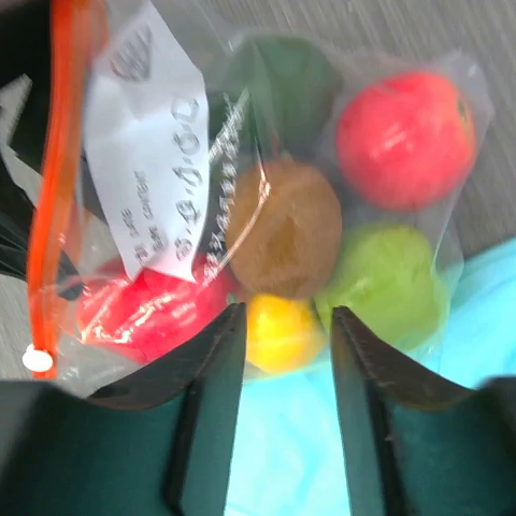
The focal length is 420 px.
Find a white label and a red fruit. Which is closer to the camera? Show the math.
White label: at (163, 223), depth ~ 19.0 cm
Red fruit: at (404, 144), depth ~ 22.4 cm
Compare the depths: 19.0 < 22.4
Answer: white label
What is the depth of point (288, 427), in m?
0.299
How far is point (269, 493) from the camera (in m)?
0.302
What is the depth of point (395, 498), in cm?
6.7
